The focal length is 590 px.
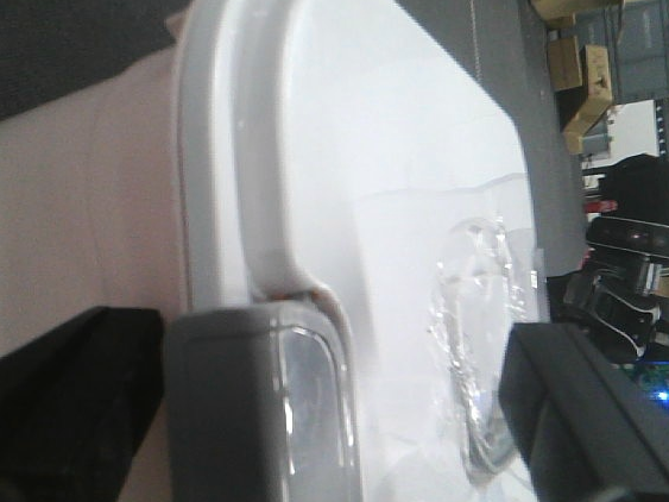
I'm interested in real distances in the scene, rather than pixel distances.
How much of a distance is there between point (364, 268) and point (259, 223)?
36mm

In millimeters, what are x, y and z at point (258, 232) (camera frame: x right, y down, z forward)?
(-14, -3, 104)

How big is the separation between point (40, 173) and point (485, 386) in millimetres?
146

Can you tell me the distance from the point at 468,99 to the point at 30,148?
14.7 cm

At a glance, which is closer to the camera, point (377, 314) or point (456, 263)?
point (377, 314)

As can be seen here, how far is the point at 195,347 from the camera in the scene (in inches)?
3.37

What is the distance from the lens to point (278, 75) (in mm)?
107

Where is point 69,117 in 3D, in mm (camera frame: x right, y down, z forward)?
(-61, -31, 134)

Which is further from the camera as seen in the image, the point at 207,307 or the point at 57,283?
the point at 57,283

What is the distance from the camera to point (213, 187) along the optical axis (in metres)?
0.10

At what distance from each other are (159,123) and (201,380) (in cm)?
4.9

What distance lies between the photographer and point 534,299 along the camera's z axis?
0.24 metres

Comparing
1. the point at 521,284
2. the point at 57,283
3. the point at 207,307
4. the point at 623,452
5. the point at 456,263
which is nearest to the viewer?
the point at 623,452

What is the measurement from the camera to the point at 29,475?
0.07 meters

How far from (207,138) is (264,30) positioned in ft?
0.08

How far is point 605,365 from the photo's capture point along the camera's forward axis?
0.10 metres

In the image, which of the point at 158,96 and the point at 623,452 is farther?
the point at 158,96

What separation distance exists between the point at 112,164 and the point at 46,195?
0.088ft

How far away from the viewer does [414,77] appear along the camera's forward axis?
16.8 centimetres

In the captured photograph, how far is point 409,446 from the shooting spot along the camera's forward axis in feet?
0.49

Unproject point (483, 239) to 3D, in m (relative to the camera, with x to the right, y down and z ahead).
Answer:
(0.052, -0.004, 0.206)

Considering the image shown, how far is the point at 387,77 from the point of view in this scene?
15.2cm

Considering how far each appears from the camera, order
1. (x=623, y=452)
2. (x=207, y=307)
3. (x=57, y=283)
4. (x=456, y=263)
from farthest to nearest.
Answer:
(x=456, y=263) > (x=57, y=283) > (x=207, y=307) > (x=623, y=452)
